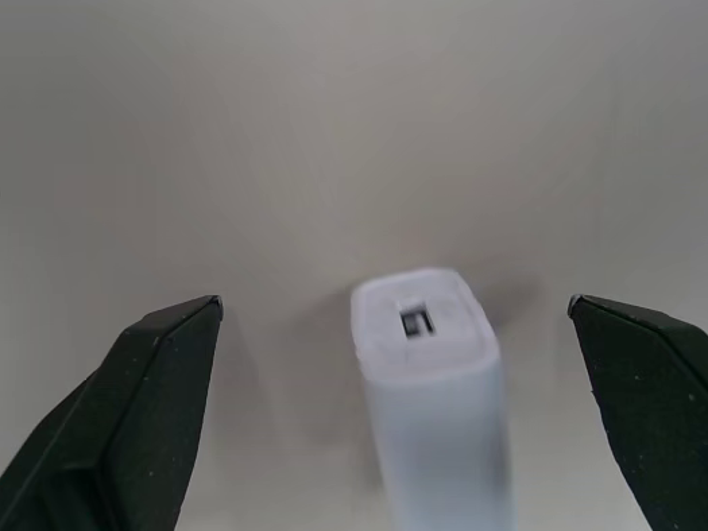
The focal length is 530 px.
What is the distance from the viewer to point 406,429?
86 millimetres

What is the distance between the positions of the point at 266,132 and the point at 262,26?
0.73 inches

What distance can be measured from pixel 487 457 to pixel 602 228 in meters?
0.057

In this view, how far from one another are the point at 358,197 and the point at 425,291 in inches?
0.91

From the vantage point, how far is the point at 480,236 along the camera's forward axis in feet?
0.368

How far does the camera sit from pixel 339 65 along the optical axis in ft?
0.320

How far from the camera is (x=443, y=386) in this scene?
8.4 cm

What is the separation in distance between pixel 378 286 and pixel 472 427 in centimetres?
3.3

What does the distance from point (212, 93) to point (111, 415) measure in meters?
0.062

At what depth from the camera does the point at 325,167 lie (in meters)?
0.104

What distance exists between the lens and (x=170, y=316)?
85 millimetres

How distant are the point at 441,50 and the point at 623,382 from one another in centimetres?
6.5

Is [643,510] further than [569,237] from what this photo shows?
No

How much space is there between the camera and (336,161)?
0.104 m

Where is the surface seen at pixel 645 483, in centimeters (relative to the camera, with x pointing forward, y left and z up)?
(8.0, -4.4, -3.3)

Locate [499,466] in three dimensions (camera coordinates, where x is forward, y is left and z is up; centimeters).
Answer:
(9.0, -2.5, -3.4)

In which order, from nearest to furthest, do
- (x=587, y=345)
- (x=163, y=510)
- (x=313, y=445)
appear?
(x=163, y=510)
(x=587, y=345)
(x=313, y=445)

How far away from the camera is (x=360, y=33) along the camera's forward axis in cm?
9.6

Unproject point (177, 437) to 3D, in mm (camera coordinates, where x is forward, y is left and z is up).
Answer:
(79, 26, -26)

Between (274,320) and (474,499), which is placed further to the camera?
(274,320)

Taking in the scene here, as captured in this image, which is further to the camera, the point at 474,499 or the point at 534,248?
the point at 534,248

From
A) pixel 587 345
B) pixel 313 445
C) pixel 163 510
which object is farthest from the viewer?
pixel 313 445

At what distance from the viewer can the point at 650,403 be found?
0.256 feet
